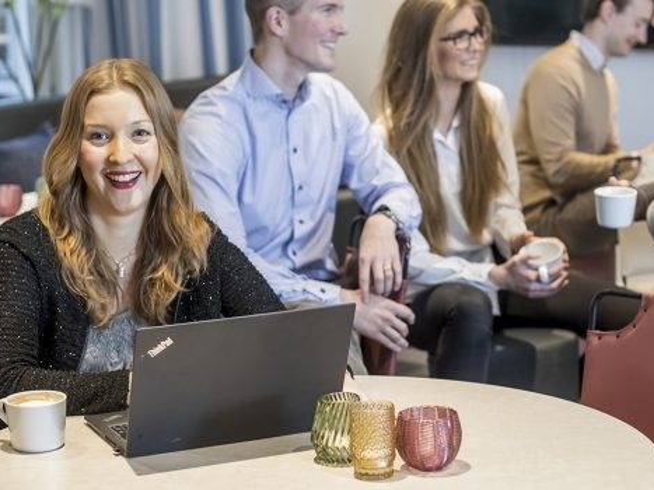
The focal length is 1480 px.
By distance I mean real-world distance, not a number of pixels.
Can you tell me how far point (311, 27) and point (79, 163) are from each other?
102cm

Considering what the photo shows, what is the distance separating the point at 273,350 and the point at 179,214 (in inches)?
24.2

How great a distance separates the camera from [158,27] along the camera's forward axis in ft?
21.6

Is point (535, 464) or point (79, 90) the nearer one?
point (535, 464)

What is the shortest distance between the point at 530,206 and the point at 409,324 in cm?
107

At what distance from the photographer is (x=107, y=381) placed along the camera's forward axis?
2.32 m

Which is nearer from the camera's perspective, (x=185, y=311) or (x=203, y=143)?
(x=185, y=311)

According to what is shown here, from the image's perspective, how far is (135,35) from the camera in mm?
6689

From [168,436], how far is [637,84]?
3.64 metres

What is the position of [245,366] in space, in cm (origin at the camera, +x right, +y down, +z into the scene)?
(-11, 17, 208)

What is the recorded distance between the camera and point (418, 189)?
3870 mm

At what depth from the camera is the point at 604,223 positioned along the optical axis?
135 inches

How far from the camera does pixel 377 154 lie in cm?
363

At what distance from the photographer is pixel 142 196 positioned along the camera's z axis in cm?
259

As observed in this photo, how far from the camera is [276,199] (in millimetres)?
3498

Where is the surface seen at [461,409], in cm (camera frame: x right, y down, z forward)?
(21, 26, 230)

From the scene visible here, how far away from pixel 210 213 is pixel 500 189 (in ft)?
3.22

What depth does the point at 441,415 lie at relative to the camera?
6.77ft

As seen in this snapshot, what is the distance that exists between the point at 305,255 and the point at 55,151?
1.04m

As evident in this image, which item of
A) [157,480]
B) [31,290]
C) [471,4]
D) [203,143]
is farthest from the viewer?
[471,4]

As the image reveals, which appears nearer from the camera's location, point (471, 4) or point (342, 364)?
point (342, 364)

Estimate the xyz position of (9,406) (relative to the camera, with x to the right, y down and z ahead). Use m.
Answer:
(-0.45, 0.23, 2.11)

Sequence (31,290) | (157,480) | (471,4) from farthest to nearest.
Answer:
(471,4)
(31,290)
(157,480)
